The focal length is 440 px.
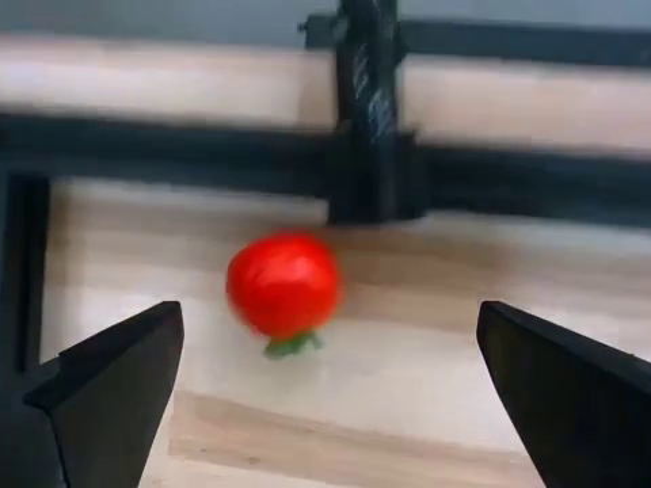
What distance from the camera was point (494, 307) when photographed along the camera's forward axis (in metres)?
0.10

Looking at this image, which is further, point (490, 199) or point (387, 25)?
point (490, 199)

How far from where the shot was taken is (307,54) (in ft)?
0.47

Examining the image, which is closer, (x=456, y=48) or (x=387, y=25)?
(x=387, y=25)

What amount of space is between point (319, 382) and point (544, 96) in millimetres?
115

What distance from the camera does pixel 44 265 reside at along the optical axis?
150mm

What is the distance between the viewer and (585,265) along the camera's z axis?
0.465ft

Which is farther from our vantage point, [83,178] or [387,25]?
[83,178]

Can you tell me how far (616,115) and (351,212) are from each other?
3.39 inches

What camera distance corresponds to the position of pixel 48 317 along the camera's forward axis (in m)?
0.15

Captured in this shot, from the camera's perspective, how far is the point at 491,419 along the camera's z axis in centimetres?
14.6

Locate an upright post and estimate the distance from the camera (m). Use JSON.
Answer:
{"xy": [368, 122], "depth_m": 0.110}

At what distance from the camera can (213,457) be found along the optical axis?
151 millimetres

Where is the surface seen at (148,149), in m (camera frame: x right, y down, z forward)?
(-0.054, -0.029, 0.130)

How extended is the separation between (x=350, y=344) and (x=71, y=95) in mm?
128

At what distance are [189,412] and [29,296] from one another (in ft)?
0.23

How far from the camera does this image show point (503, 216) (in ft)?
0.42

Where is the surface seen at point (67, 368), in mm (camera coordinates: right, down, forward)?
(-41, 20, 67)
